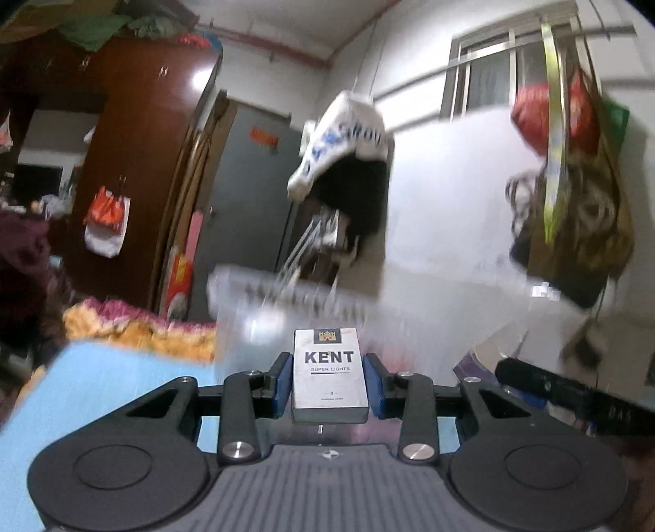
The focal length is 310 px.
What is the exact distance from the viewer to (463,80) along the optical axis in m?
1.108

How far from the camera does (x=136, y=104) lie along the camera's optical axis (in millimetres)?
1658

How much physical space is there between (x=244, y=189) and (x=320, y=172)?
5.113 feet

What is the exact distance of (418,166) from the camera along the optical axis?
4.095ft

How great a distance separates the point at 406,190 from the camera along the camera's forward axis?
1.301 m

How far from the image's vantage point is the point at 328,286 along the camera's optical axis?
1.731 metres

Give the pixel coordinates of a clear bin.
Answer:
(262, 303)

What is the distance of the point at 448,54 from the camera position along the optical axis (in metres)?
1.118

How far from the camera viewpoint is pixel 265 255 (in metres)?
2.738

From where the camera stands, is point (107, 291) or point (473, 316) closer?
point (473, 316)

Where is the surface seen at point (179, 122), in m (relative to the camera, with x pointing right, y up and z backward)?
(-1.121, 1.275, -1.857)

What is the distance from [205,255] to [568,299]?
255.7 cm

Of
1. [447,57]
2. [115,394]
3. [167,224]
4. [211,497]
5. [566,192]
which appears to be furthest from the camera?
[167,224]

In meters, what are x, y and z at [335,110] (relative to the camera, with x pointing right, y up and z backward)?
(0.036, 0.818, -1.213)

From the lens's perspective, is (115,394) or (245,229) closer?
(115,394)

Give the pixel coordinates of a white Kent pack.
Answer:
(328, 378)

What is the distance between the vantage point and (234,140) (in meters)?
2.363

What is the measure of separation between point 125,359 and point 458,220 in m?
1.066

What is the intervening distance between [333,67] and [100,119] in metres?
2.225

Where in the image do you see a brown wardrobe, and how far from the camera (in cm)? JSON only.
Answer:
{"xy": [138, 155], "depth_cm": 178.7}
